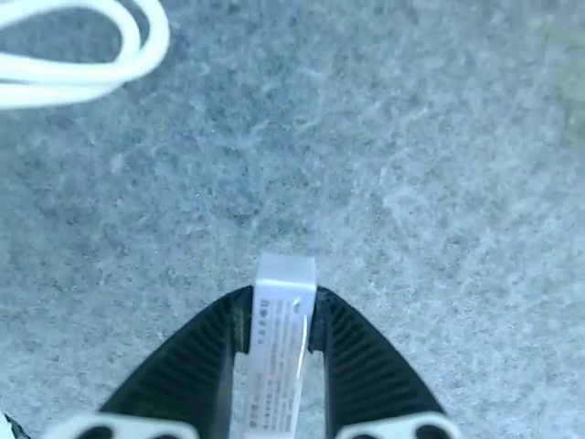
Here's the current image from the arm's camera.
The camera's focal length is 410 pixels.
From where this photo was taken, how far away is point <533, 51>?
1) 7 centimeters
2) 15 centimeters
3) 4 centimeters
2
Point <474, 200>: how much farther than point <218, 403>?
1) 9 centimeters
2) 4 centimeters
1
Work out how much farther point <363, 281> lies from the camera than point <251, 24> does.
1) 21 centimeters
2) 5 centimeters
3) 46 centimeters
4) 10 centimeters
2
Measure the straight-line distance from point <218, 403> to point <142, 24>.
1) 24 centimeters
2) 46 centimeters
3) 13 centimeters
3
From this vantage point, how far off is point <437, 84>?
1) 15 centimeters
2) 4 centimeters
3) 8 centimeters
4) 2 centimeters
1
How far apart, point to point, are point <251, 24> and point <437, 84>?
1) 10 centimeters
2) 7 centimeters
2
